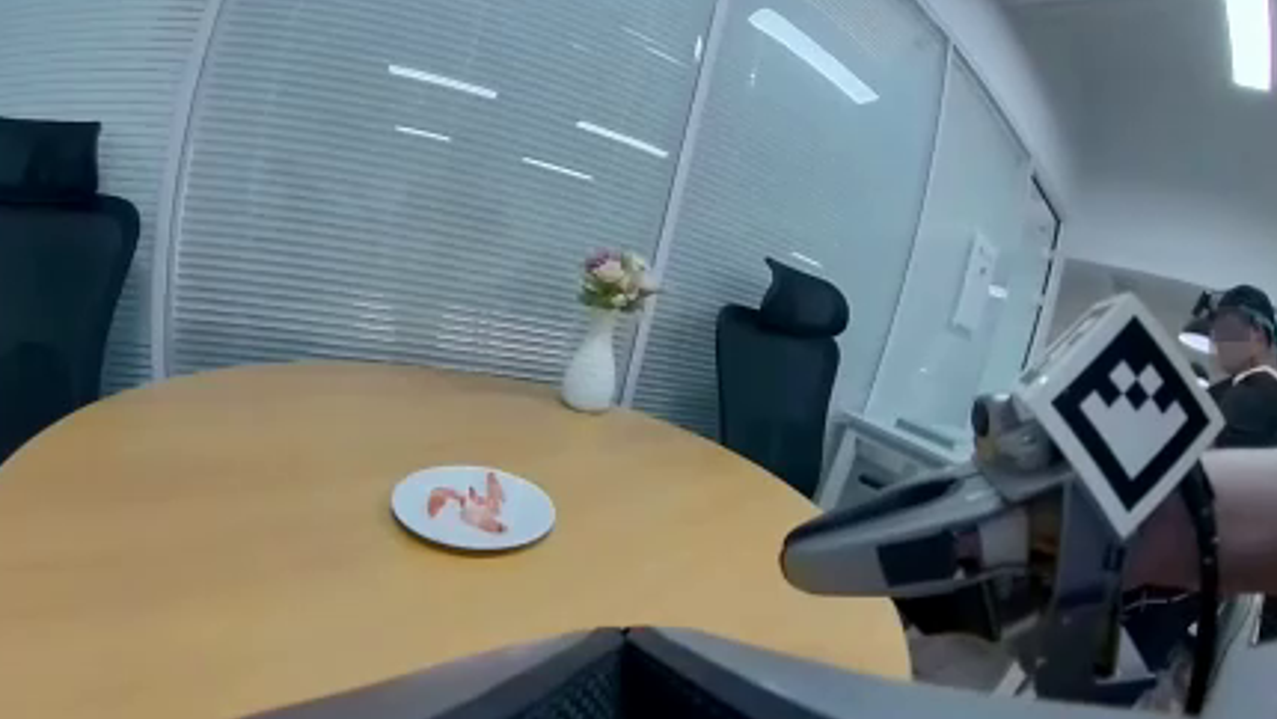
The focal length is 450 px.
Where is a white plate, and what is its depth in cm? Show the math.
Pixel: (429, 503)
Edge pixels: (393, 508), (553, 508)
Span in the image = 553 - 393 = 160 px
Real span ≈ 15.1 cm
Distance from the camera = focal length · real span / span in the image = 450 · 15.1 / 160 = 42.5 cm
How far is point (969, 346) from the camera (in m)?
1.858
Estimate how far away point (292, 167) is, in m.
0.727
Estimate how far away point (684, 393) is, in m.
1.221
